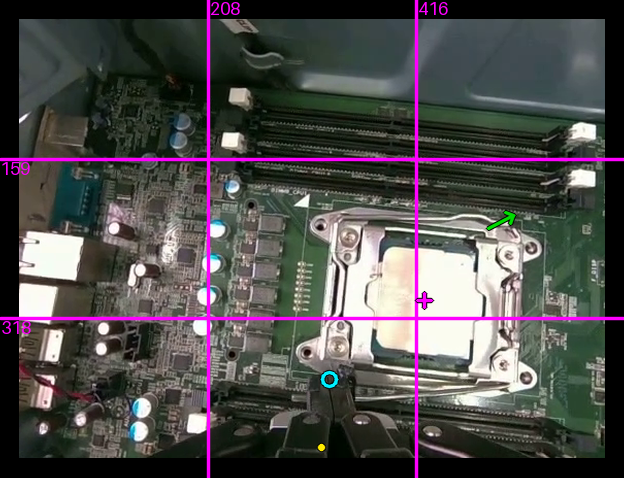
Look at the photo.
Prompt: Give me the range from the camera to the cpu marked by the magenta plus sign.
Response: ~17 centimeters

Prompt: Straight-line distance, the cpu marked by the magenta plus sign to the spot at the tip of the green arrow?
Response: ~6 centimeters

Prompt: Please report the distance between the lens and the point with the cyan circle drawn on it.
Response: ~15 centimeters

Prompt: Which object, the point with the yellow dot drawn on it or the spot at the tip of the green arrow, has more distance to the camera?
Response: the spot at the tip of the green arrow

